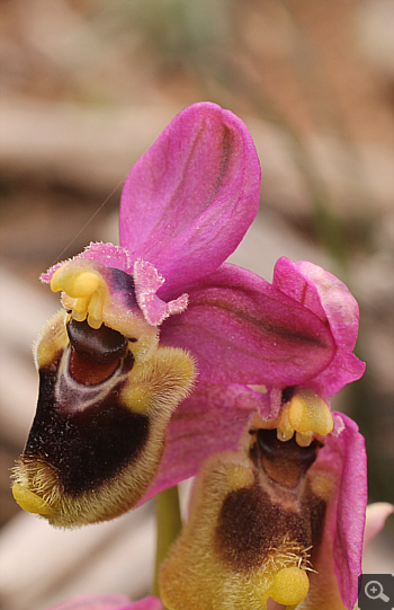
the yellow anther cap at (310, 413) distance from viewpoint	8 centimeters
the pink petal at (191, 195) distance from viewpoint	8 centimeters
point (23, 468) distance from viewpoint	7 centimeters
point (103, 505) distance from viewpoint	7 centimeters
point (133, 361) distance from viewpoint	7 centimeters
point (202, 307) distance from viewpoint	8 centimeters
